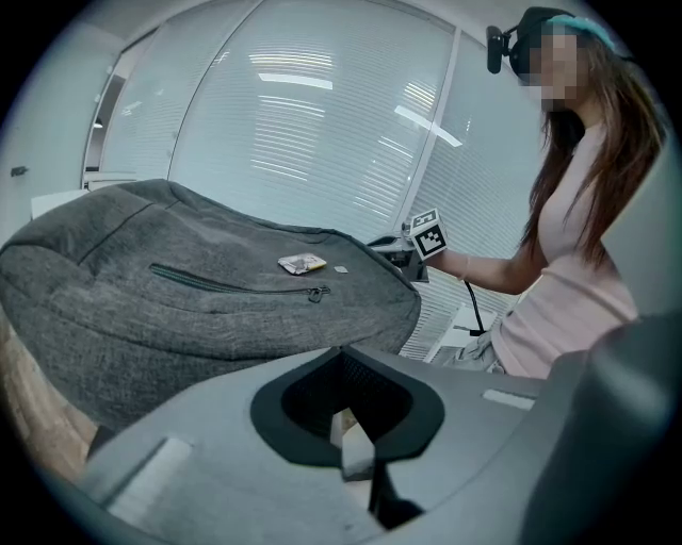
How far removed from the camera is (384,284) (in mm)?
248

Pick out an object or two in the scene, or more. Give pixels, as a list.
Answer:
- dark grey backpack (160, 320)

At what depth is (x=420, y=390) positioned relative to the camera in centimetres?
5.2

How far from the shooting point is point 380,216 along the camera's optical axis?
2.042ft

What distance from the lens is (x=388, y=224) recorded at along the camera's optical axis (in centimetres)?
63.3

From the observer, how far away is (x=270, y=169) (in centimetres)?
53.6

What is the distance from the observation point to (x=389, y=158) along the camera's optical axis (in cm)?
54.0

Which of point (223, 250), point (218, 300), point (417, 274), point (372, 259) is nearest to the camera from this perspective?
point (218, 300)

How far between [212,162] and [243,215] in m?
0.537

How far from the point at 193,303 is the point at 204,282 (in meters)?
0.025

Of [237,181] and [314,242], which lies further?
[237,181]

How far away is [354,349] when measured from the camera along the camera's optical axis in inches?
3.91

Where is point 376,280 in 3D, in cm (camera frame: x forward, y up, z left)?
(25.9, -1.7, -5.8)

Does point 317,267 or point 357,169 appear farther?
point 357,169

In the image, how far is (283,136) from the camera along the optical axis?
0.493 m

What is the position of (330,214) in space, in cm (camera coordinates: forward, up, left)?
(61.2, 21.9, 4.1)

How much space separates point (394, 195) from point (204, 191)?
0.816 m

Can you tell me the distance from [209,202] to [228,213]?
0.138 ft
